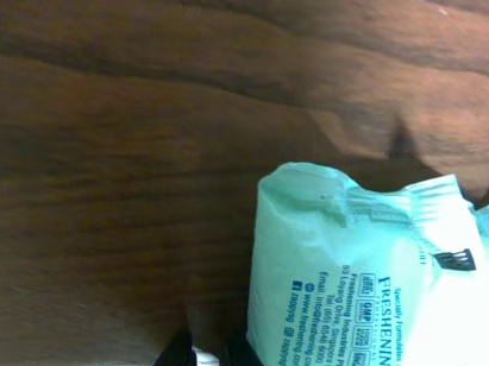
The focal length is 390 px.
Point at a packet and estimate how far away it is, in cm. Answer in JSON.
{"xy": [369, 256], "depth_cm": 7.3}
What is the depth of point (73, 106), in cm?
7.5
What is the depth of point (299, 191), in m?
0.081
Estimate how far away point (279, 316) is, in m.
0.075
